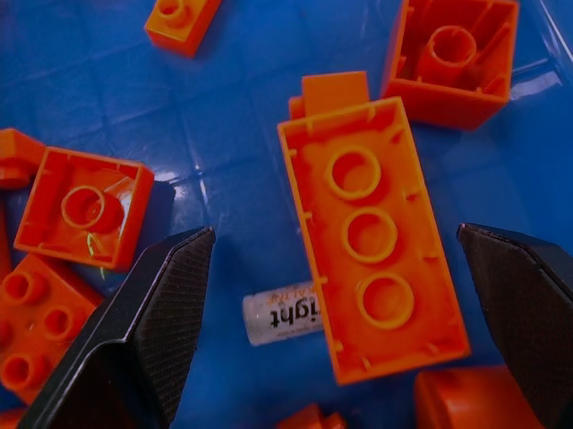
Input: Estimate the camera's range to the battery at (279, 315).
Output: about 105 millimeters
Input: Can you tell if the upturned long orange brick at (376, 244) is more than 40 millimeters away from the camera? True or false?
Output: true
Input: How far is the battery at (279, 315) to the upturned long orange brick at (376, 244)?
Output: about 35 millimeters
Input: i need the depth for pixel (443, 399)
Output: about 81 millimeters
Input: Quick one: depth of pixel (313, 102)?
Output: about 108 millimeters
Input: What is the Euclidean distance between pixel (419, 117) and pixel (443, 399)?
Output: about 82 millimeters
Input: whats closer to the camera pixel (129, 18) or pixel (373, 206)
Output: pixel (373, 206)
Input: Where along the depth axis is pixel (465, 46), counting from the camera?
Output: about 104 millimeters
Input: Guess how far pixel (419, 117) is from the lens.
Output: about 115 millimeters
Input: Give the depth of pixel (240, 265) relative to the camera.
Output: about 115 millimeters
